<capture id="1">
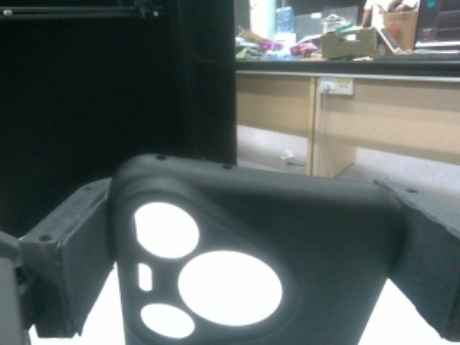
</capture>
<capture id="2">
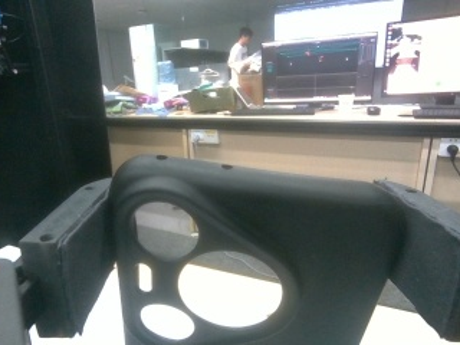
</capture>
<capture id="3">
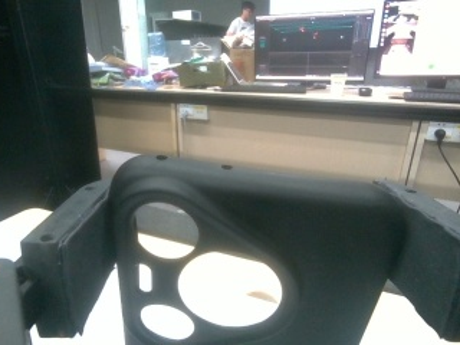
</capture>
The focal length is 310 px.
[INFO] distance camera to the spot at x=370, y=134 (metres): 1.4
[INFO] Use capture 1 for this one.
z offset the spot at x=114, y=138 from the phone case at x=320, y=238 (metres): 1.3
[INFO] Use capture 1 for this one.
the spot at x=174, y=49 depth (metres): 1.5
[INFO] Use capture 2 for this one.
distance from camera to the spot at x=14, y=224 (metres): 1.3
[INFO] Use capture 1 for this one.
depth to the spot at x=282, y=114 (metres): 1.8
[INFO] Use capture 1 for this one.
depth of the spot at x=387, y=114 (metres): 1.5
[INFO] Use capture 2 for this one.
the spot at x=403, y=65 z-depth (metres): 1.6
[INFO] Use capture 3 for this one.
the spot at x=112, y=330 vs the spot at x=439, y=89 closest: spot at x=112, y=330
